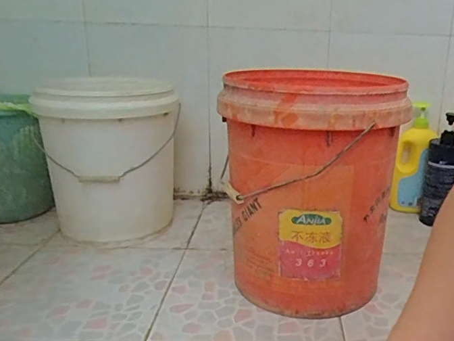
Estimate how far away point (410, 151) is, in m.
1.109
